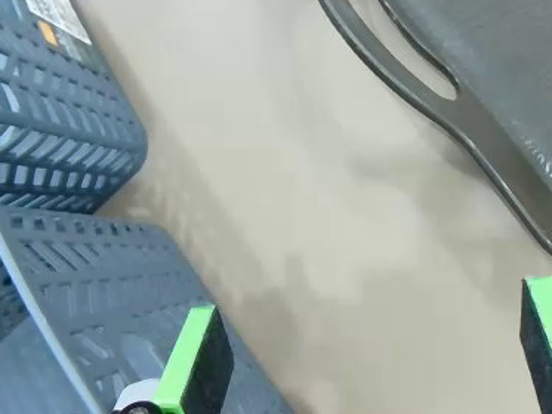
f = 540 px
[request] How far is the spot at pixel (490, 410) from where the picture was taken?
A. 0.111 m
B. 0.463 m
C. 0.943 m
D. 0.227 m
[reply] D
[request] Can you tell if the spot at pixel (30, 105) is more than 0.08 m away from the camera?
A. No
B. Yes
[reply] B
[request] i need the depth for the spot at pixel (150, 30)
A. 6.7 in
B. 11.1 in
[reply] B
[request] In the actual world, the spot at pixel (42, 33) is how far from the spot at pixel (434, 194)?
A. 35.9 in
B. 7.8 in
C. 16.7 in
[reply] B
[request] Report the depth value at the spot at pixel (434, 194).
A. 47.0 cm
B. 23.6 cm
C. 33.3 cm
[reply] B
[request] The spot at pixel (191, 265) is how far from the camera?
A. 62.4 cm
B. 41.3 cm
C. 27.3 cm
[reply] C
